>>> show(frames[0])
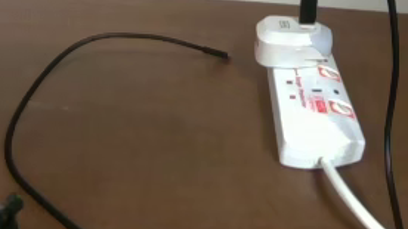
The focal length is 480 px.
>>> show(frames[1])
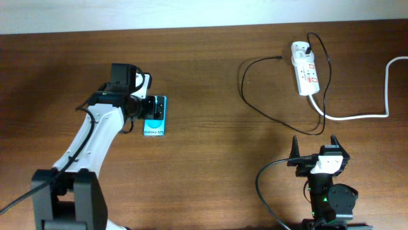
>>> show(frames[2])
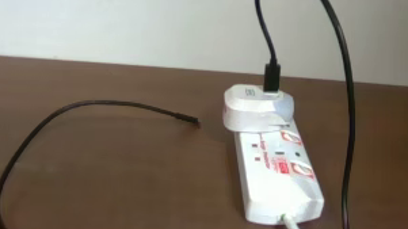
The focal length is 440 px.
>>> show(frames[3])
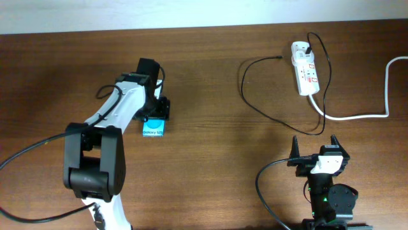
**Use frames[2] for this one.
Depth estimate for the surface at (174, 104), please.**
52.8 centimetres

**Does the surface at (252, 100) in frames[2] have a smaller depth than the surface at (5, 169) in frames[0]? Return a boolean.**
false

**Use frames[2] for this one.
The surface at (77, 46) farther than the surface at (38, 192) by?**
24.0 centimetres

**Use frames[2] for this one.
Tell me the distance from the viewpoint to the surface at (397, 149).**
48.5 centimetres

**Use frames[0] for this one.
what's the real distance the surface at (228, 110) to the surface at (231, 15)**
19.4 centimetres

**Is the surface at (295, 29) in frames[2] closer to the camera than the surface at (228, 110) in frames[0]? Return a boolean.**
false

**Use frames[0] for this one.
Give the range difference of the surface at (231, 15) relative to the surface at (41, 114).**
17.0 centimetres

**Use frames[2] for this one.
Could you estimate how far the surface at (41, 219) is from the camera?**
34.3 centimetres

